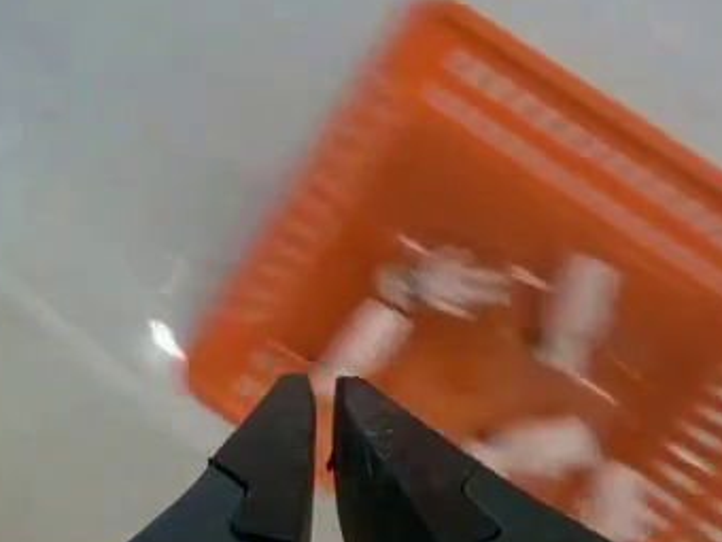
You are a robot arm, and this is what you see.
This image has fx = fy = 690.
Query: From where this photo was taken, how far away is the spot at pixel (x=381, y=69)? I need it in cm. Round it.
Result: It's about 17 cm away.
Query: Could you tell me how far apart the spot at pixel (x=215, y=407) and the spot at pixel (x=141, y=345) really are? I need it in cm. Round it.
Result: Estimated: 7 cm.
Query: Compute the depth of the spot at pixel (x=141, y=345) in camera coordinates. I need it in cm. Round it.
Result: The spot at pixel (x=141, y=345) sits about 22 cm away.
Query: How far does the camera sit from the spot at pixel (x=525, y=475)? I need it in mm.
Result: Roughly 217 mm from the viewpoint.
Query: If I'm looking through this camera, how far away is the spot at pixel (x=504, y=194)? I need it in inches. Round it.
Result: 9 in from the camera.
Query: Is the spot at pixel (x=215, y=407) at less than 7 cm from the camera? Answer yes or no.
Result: no
